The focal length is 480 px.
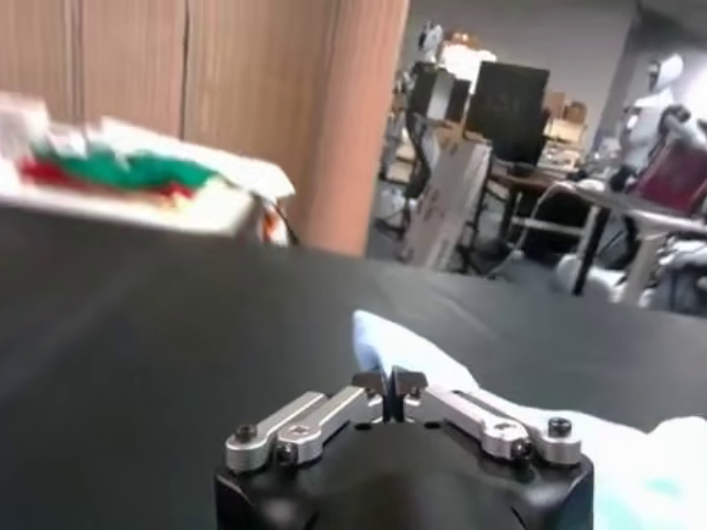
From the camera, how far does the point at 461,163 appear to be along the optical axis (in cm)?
254.8

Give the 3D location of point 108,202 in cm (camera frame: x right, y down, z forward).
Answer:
(-32.5, -8.3, 63.6)

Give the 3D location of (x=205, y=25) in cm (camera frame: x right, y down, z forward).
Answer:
(-47.9, -77.4, 153.8)

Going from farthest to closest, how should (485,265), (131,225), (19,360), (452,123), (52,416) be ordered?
(452,123) → (485,265) → (131,225) → (19,360) → (52,416)

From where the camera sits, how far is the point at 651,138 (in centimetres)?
257.4

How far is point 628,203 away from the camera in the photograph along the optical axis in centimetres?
166.3

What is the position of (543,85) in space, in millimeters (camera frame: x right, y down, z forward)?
(827, -778, 2021)

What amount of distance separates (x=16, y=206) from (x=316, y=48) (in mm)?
1399

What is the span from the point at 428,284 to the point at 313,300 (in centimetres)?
16.1

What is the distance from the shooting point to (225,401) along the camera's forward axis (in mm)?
312

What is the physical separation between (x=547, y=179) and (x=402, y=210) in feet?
4.932

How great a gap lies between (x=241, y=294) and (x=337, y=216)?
123.9 cm

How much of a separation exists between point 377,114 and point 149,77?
820 millimetres

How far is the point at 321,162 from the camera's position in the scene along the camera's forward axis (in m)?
1.855

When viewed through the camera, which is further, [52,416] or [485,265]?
[485,265]

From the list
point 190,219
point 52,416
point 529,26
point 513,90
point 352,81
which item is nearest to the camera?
point 52,416

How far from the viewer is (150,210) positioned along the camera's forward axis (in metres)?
0.635

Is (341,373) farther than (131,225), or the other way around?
(131,225)

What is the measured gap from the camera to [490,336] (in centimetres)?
46.6

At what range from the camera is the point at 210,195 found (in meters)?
0.769

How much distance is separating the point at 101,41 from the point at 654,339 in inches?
75.35

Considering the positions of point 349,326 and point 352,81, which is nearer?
point 349,326

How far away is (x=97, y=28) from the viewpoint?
5.544 ft
